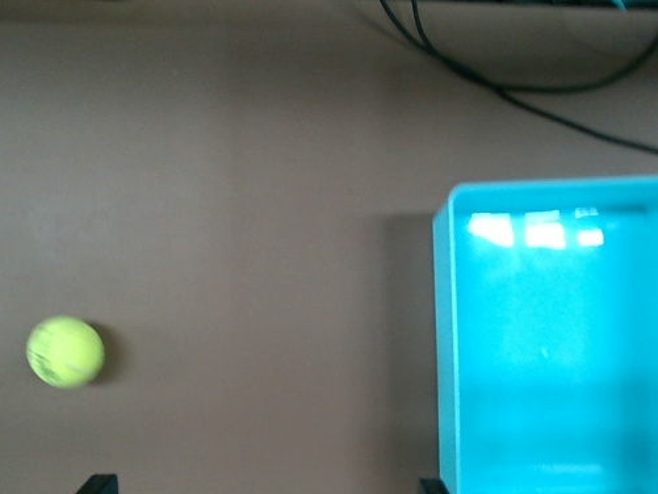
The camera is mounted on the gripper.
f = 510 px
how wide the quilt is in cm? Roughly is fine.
I can't answer that: there isn't a quilt in the photo.

Where in the image do you see a ball, and how far from the camera (in cm)?
x=66, y=351, 47 cm

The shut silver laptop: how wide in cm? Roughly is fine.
No shut silver laptop in view, so I can't say.

